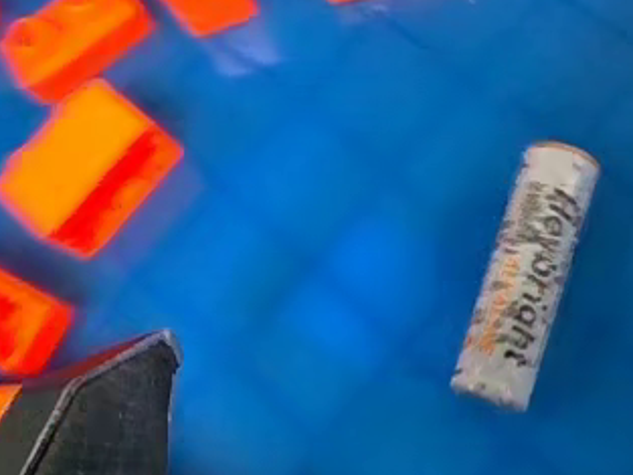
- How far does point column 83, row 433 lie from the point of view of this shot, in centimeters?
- It's roughly 7.9 centimeters from the lens.
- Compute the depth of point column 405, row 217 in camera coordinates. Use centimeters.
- I'd say 15.9 centimeters.
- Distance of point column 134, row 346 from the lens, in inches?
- 3.8 inches, roughly.
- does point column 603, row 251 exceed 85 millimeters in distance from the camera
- Yes.
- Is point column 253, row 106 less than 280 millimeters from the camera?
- Yes.
